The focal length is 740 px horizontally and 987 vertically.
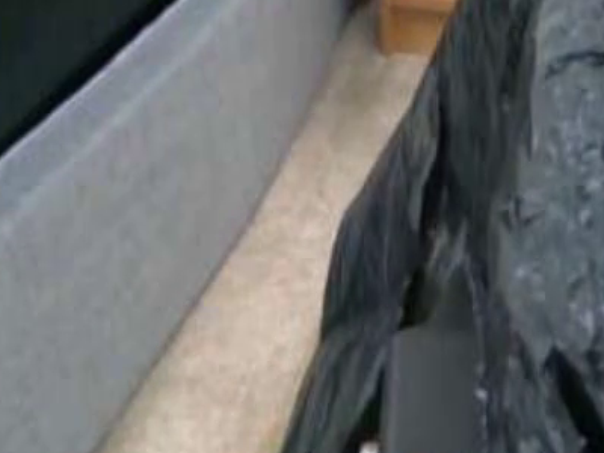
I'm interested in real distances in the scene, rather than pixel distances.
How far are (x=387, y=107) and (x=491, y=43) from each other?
81.6 centimetres

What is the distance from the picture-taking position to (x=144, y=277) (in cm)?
63.7

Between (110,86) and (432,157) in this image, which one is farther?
(110,86)

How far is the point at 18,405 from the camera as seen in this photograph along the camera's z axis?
0.525 meters

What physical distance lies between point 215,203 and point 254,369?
0.139 meters

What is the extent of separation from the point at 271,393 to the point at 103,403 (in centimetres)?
13.0

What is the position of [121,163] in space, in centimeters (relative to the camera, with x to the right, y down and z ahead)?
(-13.4, -3.5, 60.3)

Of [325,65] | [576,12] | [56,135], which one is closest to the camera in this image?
[576,12]

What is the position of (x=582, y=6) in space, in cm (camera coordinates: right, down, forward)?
(4.6, -2.8, 11.8)

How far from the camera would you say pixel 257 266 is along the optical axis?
75.0 centimetres

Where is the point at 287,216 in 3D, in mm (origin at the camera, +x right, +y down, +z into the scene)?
(-11, -7, 801)

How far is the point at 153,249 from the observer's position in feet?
2.112

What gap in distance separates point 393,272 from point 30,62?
46.5 centimetres

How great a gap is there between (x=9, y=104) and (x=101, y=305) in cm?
12.4

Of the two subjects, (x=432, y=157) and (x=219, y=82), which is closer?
(x=432, y=157)

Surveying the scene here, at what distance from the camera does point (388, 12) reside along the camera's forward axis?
1.025 m

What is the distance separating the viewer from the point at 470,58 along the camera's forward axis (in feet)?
0.470

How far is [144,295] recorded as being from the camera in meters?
0.639

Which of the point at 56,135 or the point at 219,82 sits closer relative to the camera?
the point at 56,135

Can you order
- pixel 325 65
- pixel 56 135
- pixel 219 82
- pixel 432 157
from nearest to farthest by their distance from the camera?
pixel 432 157, pixel 56 135, pixel 219 82, pixel 325 65

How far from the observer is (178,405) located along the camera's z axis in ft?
2.078

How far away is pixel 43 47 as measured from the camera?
1.879 feet

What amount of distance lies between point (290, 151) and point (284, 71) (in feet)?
0.234
